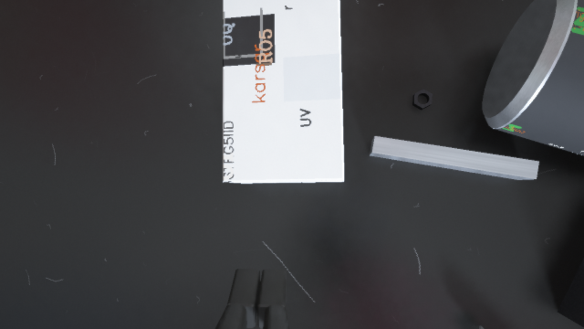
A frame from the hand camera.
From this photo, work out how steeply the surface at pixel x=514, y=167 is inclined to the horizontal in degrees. approx. 0°
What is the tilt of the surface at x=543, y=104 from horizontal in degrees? approx. 51°
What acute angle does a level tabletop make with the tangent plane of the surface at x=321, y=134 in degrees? approx. 0°
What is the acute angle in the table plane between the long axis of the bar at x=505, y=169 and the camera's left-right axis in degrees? approx. 10°
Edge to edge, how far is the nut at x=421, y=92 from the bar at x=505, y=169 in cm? approx. 2.2 cm
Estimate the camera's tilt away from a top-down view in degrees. approx. 9°
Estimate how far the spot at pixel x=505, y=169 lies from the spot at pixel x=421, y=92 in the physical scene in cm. approx. 5.9 cm
